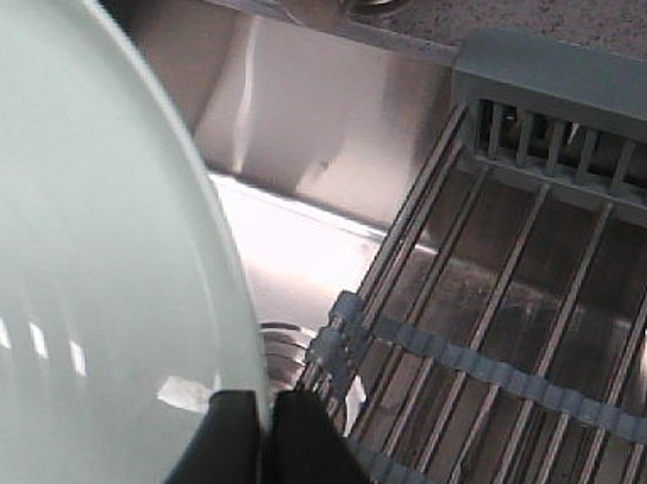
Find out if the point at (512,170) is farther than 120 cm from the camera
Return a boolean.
False
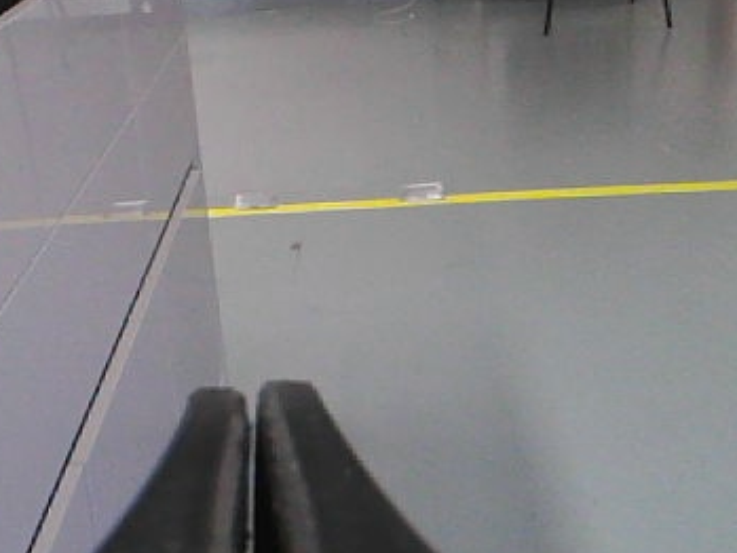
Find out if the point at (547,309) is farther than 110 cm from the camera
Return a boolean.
True
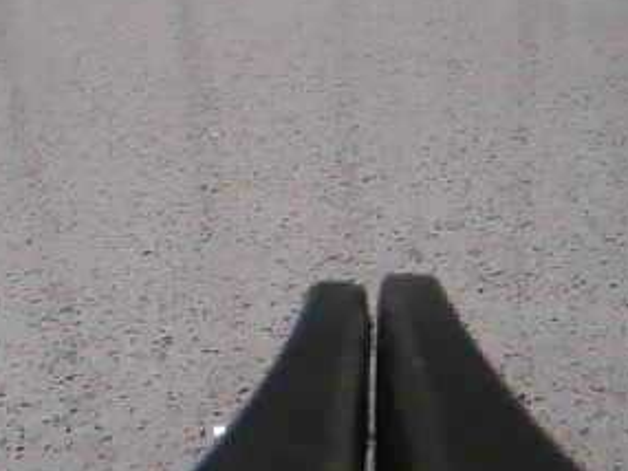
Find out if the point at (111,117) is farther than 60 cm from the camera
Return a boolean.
False
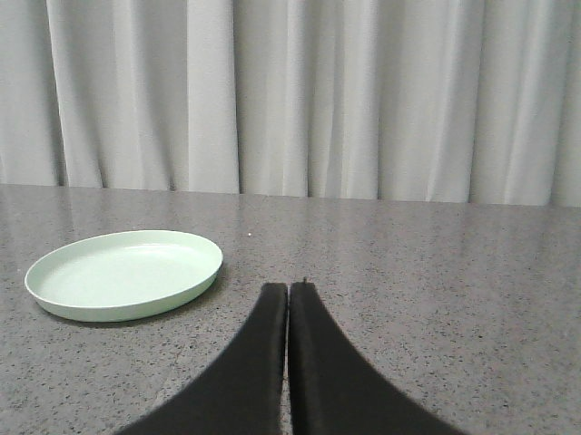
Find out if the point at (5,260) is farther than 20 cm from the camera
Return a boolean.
True
